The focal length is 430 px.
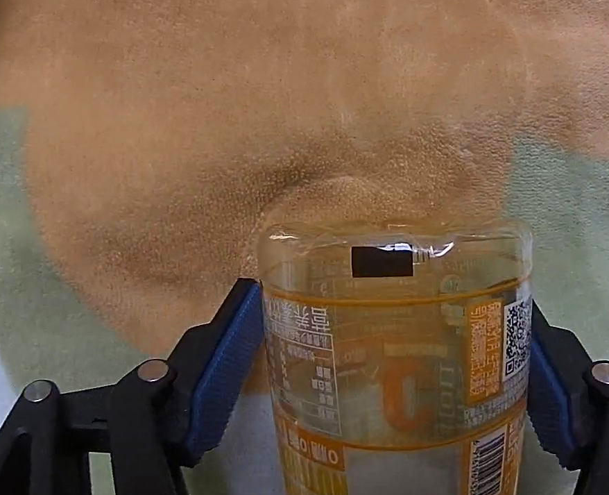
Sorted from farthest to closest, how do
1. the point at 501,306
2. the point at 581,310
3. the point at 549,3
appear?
the point at 581,310 → the point at 549,3 → the point at 501,306

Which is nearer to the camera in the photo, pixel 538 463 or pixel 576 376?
pixel 576 376

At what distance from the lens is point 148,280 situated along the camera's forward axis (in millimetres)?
114

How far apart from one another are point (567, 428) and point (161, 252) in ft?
0.34

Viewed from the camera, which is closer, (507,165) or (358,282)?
(358,282)

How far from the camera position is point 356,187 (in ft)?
0.36

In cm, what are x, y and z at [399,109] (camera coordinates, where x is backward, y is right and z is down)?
(-10.3, 2.4, -3.5)

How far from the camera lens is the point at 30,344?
117 mm

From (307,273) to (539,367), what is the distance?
0.05 meters

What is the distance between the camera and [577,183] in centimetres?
10.8

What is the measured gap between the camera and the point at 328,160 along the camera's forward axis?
0.350ft

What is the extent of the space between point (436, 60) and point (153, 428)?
0.11 m

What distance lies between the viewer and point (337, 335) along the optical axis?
70 mm

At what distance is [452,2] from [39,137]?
122mm

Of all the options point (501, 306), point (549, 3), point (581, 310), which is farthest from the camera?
point (581, 310)

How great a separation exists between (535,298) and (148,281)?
0.11m

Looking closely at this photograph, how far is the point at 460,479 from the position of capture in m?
0.07

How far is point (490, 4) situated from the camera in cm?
9.5

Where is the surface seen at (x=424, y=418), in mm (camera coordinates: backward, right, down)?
(-67, 19, 30)

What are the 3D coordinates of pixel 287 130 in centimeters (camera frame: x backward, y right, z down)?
(-10.4, -0.5, -2.9)

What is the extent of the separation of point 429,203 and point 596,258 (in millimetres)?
61

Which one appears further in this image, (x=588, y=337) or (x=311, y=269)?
(x=588, y=337)

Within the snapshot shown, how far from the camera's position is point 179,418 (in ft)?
0.25
